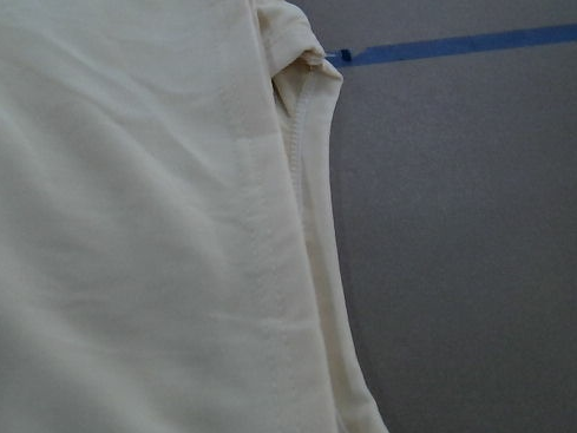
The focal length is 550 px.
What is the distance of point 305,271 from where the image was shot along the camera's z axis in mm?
193

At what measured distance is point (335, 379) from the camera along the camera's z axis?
17.7 cm

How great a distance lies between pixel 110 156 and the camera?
219 millimetres

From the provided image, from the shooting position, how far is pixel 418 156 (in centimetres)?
22.1

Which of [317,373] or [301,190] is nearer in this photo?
[317,373]

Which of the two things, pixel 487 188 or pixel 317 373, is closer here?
pixel 317 373

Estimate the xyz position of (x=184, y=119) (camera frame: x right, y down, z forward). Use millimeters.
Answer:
(-44, -41, 232)

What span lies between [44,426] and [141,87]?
0.143m

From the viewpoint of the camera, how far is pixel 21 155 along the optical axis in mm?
215

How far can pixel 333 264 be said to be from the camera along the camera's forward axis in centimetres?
19.5

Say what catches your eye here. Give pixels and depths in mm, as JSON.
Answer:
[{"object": "shirt", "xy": [77, 248], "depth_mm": 197}]

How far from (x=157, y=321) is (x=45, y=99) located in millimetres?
115

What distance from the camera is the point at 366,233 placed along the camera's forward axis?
0.674 ft

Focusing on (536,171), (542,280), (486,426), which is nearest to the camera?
(486,426)

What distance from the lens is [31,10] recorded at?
0.260m

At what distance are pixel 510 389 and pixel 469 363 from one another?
0.048 feet

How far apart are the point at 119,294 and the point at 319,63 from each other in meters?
0.129

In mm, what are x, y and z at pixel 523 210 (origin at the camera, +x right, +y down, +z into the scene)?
(88, -2, 207)
